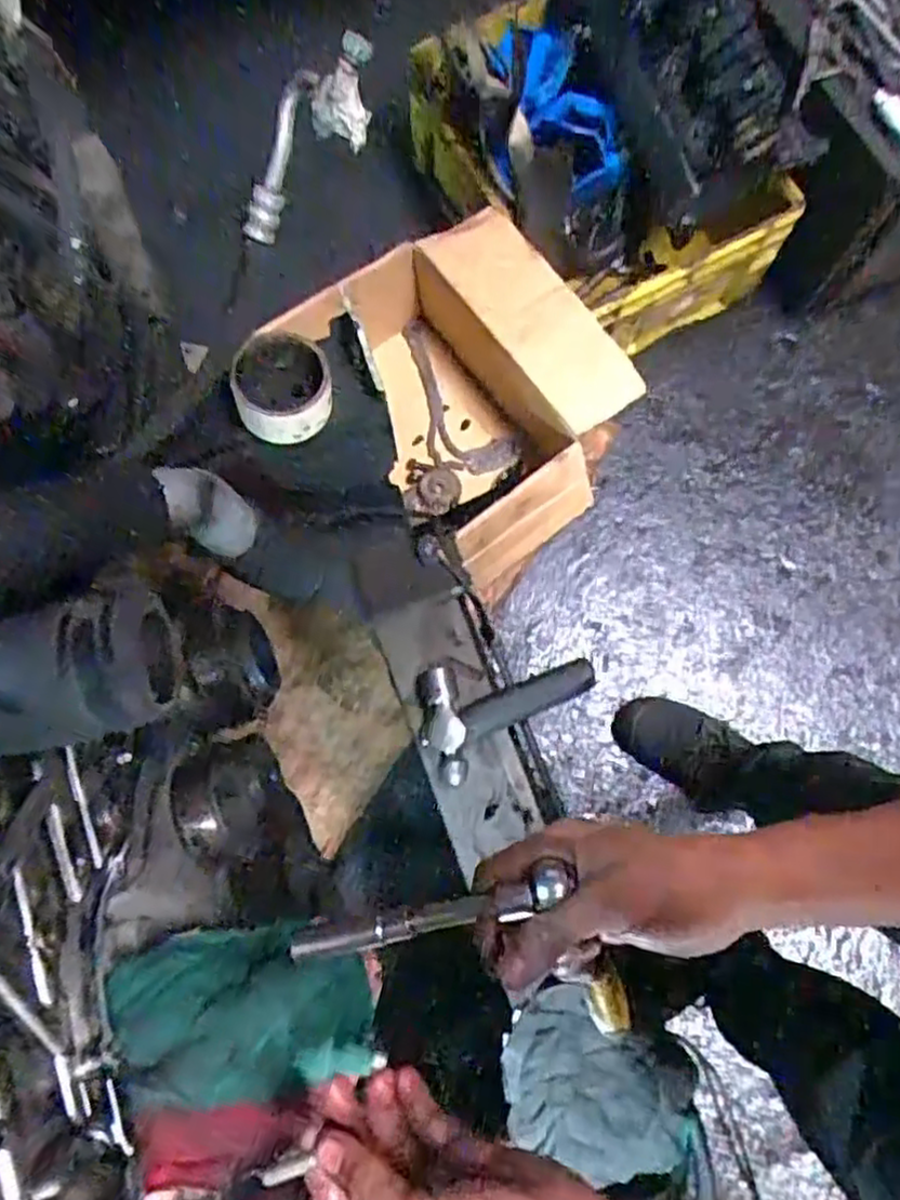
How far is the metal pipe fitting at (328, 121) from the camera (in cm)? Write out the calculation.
Opposite edges: (361, 35), (245, 238)
Actual size ≈ 15.9 cm
Size in pixels = √((361 − 245)² + (238 − 35)²) = 234 px
Focal length ≈ 780 px
Depth = focal length × actual size ÷ size in pixels = 780 × 15.9 ÷ 234 = 53.0 cm
